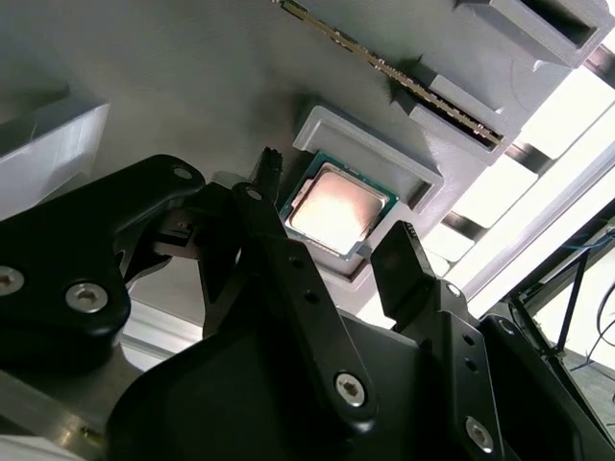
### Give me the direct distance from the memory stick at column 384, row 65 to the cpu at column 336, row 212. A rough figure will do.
About 6 centimetres.

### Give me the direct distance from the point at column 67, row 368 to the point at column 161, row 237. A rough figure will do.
About 5 centimetres.

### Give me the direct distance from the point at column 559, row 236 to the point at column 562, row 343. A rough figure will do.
About 98 centimetres.

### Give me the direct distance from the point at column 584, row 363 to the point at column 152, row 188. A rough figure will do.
About 183 centimetres.

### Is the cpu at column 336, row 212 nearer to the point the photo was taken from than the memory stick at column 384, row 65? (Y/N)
N.

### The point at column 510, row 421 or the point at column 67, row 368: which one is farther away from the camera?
The point at column 510, row 421.

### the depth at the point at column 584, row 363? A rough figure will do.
About 145 centimetres.

